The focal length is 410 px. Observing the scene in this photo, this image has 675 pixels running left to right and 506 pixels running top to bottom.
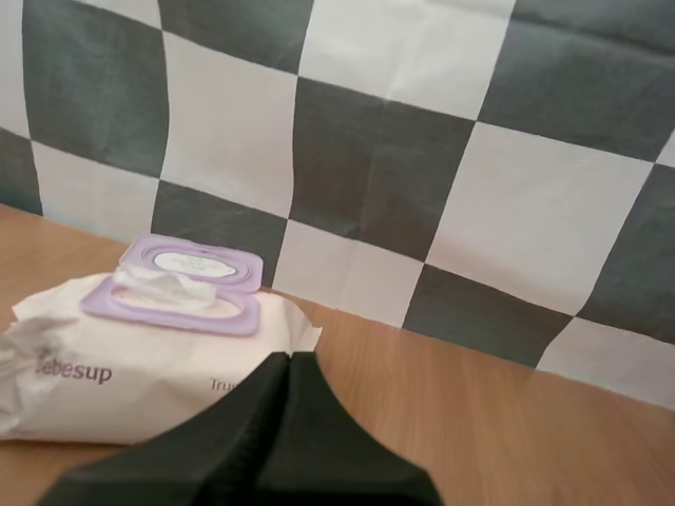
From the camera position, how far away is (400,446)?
0.312 meters

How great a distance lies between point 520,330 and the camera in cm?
44.0

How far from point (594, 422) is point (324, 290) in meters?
0.302

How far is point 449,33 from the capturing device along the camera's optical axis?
12.93 inches

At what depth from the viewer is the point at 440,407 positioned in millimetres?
363

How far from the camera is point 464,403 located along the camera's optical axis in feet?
1.235

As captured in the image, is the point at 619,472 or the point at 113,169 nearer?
the point at 619,472

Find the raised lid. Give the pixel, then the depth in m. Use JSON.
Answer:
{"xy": [192, 263], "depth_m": 0.350}

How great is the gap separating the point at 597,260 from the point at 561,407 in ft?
0.492

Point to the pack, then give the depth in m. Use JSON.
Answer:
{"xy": [148, 353], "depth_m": 0.239}

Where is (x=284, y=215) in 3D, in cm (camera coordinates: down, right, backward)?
(-4.6, -6.2, -45.3)

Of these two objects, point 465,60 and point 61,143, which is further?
point 61,143

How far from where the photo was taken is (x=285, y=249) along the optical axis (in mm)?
463

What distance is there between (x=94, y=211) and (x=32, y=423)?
0.318 metres

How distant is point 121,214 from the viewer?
1.570 ft

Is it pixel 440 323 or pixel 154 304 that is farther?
pixel 440 323

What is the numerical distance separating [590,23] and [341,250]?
0.292m

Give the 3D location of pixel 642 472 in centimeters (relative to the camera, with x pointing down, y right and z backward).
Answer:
(18.5, 25.9, -34.8)

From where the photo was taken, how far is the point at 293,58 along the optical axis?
0.354m
